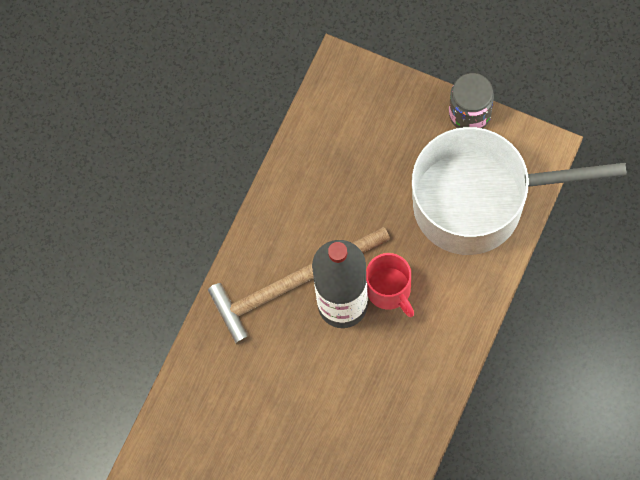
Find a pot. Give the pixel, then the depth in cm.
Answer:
[479, 189], 314.7 cm

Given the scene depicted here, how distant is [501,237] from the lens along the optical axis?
10.071 feet

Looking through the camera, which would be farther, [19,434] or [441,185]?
[19,434]

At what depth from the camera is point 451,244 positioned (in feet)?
10.071

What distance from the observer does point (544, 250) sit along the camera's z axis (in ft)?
12.552

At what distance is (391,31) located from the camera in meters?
3.998

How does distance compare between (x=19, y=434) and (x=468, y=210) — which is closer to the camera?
(x=468, y=210)

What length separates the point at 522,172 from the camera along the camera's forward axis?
10.056 ft

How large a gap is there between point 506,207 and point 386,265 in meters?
0.242

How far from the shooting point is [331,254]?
2.798 metres

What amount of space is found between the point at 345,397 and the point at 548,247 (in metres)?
0.940

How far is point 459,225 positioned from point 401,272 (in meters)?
0.135

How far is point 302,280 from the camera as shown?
3090mm

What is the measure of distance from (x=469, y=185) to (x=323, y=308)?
368 mm

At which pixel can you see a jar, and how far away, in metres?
(471, 101), 3.089 metres

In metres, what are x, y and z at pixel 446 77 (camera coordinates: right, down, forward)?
(0.284, -0.365, 3.959)

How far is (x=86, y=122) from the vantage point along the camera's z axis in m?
3.958

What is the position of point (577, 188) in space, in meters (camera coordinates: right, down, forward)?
(0.565, -0.113, 3.866)

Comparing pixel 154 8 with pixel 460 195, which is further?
pixel 154 8
